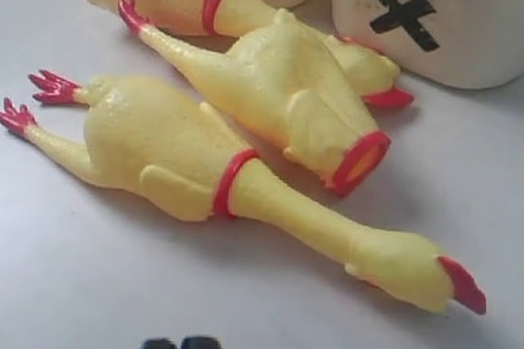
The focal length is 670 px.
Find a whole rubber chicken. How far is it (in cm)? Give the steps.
Location: (279, 81)
Edge pixels: (223, 111), (302, 24)
Size in pixels = sqrt((302 - 223)^2 + (111 - 24)^2) = 118 px
True size ≈ 7.9 cm
Distance from the camera = focal length * true size / size in pixels = 670 * 7.9 / 118 = 44.9 cm
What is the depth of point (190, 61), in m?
0.45
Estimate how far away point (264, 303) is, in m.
0.41
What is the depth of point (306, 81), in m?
0.43
